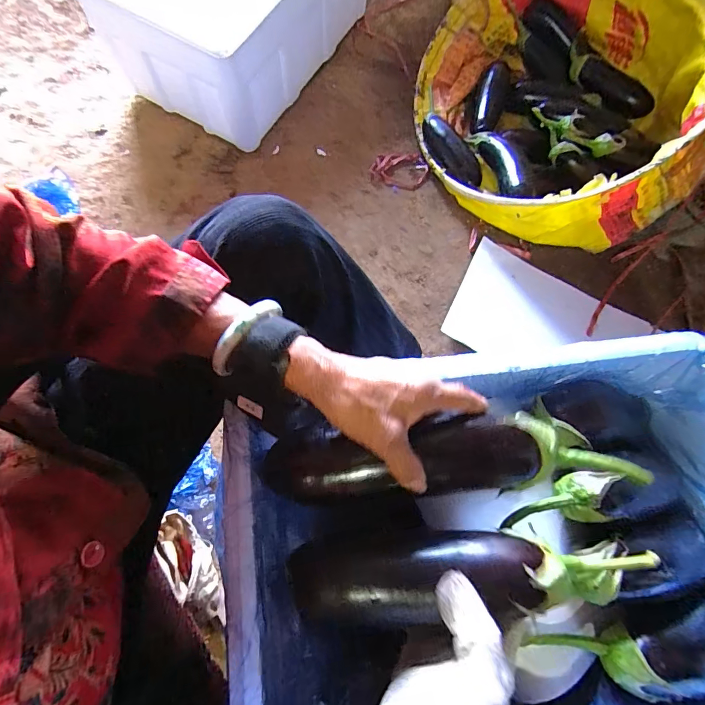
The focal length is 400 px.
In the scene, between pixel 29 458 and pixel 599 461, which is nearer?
pixel 29 458

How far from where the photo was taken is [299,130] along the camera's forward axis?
3.153ft

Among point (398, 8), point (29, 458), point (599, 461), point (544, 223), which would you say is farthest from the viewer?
point (398, 8)

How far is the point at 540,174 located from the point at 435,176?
0.238m

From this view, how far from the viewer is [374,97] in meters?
1.010

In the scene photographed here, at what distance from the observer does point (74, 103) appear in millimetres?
919

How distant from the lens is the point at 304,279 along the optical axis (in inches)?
14.54

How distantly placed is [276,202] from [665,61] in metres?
1.070

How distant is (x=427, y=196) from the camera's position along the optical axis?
0.895 metres

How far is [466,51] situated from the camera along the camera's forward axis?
0.967m

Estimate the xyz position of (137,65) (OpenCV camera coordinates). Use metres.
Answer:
(-0.440, -0.588, 0.831)

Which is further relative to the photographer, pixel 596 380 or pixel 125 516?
pixel 596 380

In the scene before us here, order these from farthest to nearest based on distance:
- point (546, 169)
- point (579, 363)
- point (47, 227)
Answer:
point (546, 169) → point (579, 363) → point (47, 227)

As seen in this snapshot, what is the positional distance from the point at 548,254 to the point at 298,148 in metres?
0.610

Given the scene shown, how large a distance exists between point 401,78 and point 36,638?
120.0 cm

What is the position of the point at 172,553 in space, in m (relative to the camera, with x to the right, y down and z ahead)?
(-0.202, 0.226, 0.454)

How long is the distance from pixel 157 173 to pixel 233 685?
92.6cm

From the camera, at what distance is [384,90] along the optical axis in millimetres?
1013

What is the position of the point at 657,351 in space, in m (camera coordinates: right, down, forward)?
(0.324, -0.001, 0.430)

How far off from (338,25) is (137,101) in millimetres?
510

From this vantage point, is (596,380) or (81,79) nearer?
(596,380)

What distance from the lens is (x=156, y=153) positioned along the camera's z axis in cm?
88.3

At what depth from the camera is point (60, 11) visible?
984 mm
